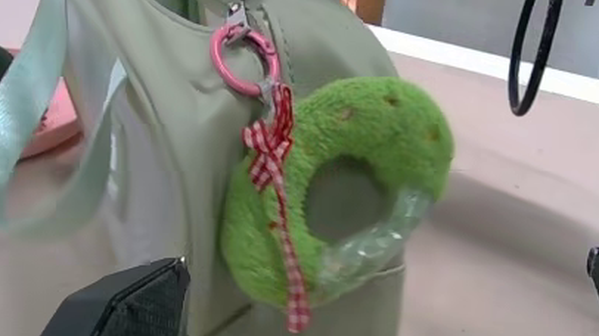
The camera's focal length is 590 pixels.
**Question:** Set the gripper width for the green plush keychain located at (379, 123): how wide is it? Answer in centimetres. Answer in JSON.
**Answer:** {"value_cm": 5.1}

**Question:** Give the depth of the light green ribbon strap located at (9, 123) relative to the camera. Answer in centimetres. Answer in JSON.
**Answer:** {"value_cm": 22.9}

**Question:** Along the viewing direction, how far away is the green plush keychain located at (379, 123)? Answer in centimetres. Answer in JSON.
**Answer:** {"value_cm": 17.4}

